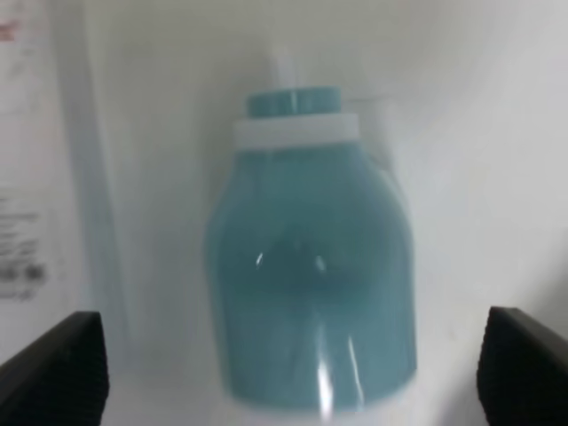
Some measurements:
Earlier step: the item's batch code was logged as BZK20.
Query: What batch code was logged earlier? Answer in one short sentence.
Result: The batch code logged was BZK20.
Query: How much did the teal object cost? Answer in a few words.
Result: Can't tell from the photo.
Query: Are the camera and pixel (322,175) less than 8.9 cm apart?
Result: nope
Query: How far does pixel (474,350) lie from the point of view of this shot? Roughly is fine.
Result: 11 cm
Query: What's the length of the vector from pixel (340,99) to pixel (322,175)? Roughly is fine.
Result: 3 cm
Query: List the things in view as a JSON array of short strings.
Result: ["teal bottle-shaped object with a white band", "pale surface", "white item with blurred markings at the left edge", "two dark gripper tips"]
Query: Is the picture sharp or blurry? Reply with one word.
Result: Blurry
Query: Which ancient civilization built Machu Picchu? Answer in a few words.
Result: The Inca
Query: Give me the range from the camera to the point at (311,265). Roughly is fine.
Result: 20 cm
